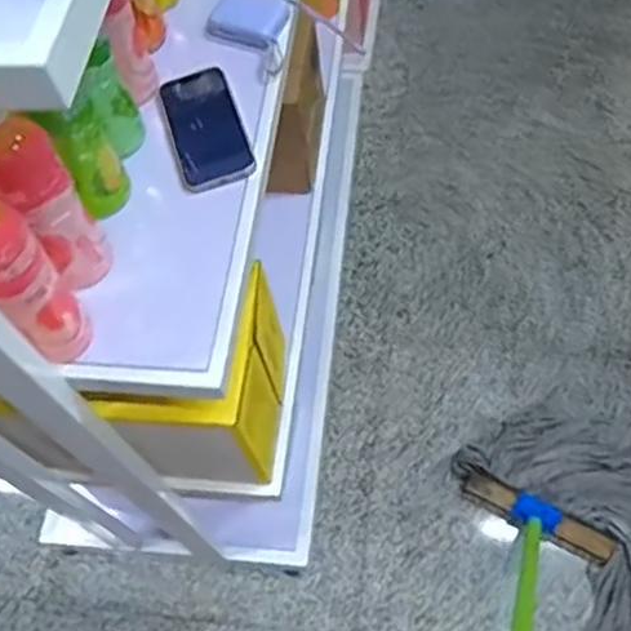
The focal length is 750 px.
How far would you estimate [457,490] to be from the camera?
1.419 meters

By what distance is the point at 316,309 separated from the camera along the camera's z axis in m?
1.574

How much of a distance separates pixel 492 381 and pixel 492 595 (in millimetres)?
421

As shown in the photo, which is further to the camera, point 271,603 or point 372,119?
point 372,119

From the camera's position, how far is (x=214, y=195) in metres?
0.806

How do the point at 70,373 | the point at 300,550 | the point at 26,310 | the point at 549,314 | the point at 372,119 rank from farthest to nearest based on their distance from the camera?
the point at 372,119 → the point at 549,314 → the point at 300,550 → the point at 70,373 → the point at 26,310

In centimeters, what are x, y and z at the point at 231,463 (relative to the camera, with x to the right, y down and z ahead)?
(-14.8, 26.2, 132.2)

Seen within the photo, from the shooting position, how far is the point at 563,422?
1.450 meters

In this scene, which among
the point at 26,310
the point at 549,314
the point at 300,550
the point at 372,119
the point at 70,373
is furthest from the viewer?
the point at 372,119

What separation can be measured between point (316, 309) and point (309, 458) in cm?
32.6

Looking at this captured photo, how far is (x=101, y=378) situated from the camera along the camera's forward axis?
2.287 feet

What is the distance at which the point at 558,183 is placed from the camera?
1.787 metres

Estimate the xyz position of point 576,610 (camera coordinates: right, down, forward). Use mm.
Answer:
(463, 524, 1309)

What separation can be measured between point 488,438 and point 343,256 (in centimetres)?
51.8

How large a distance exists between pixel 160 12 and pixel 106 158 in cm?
26.7

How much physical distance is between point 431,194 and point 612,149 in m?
0.466

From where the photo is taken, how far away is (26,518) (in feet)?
4.818

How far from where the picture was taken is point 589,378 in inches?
59.73

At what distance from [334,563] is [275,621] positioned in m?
0.148

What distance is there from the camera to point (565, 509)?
135.4cm

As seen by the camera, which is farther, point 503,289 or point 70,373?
point 503,289

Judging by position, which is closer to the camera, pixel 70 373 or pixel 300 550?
pixel 70 373

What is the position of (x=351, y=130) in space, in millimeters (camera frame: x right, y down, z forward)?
(87, -444, 1804)
